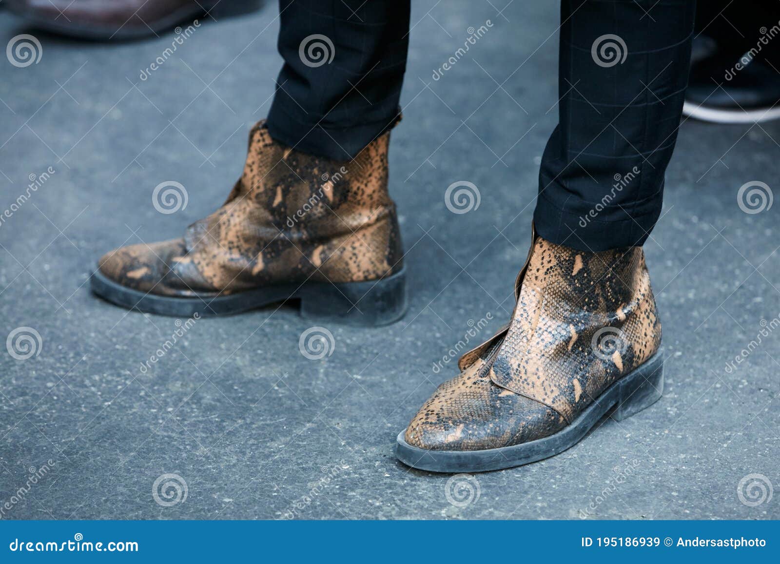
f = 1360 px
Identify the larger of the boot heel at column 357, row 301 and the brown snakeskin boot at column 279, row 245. When sizing up the boot heel at column 357, row 301 and the brown snakeskin boot at column 279, row 245, the larger one is the brown snakeskin boot.
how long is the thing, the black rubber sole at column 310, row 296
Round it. The length of the black rubber sole at column 310, row 296 is about 28 centimetres.
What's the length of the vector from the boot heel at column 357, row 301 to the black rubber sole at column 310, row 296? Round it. The actual distance between the boot heel at column 357, row 301 and the black rubber sole at column 310, row 296 is close to 4 centimetres.
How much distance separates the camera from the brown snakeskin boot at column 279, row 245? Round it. The depth of the brown snakeskin boot at column 279, row 245 is 117 centimetres.
